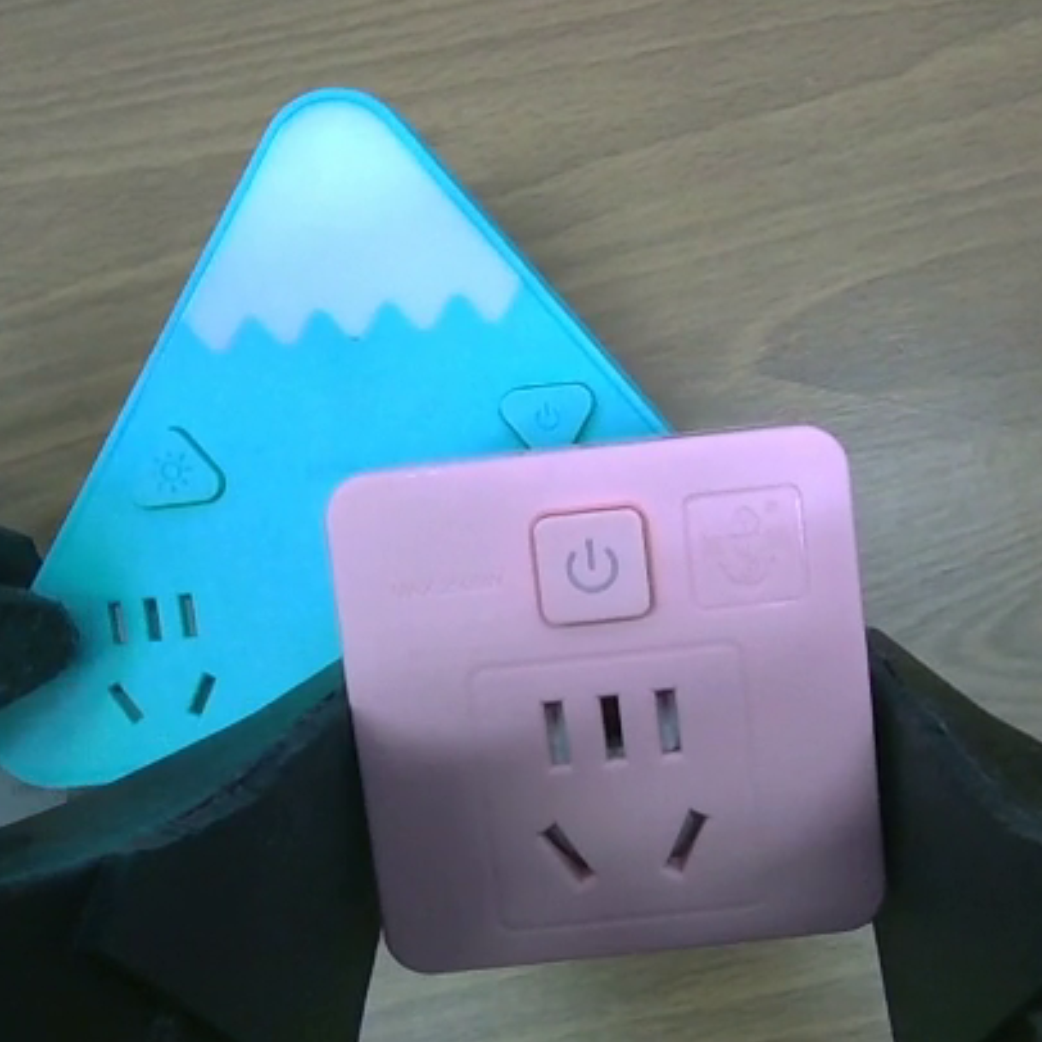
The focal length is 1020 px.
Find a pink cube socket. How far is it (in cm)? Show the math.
Location: (606, 645)
Edge pixels: (583, 449), (635, 951)
Span in the image = √((635 - 583)² + (951 - 449)²) = 505 px
Actual span ≈ 5.7 cm
Depth = focal length × actual span / span in the image = 1020 × 5.7 / 505 = 11.5 cm
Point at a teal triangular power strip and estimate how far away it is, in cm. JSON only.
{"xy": [358, 327], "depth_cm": 17.2}
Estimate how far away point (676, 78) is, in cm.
22.6
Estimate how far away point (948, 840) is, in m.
0.094
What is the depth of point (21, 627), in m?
0.157
